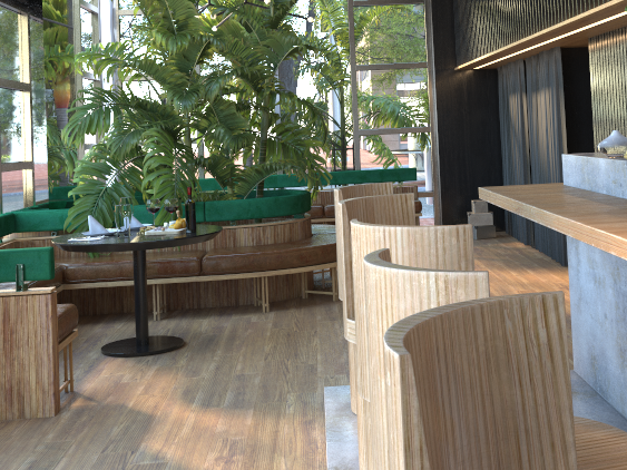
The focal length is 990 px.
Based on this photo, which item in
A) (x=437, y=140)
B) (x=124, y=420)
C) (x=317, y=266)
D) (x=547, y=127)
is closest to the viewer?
(x=124, y=420)

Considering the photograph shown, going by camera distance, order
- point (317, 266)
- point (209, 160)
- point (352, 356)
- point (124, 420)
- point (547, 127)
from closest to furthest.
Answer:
point (352, 356), point (124, 420), point (317, 266), point (209, 160), point (547, 127)

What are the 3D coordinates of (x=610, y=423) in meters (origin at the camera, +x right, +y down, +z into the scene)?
(1.20, 0.75, 4.06)

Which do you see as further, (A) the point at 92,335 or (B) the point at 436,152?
(B) the point at 436,152

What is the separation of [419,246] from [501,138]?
9523 millimetres

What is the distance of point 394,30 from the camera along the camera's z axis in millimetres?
12218

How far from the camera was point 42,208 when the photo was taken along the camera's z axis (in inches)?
323

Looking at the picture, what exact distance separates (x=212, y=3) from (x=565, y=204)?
26.6 ft

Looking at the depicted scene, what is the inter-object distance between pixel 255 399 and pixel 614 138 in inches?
93.6

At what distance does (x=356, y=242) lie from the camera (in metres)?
2.77

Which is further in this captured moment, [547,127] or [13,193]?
[547,127]

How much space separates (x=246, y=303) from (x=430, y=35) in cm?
537

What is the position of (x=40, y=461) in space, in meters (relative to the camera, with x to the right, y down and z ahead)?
(-1.17, 0.96, 4.60)

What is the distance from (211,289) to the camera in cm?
815

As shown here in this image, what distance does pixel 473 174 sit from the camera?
1218 centimetres

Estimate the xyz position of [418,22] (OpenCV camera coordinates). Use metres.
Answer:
(1.31, -2.66, 12.21)

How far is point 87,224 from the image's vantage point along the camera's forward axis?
7.91 m

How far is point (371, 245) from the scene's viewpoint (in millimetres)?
2698

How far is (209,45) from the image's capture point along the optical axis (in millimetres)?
8500

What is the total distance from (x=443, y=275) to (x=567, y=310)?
5.58 meters

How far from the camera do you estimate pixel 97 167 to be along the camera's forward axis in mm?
8142

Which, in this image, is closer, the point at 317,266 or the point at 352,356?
the point at 352,356

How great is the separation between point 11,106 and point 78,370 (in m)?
2.78
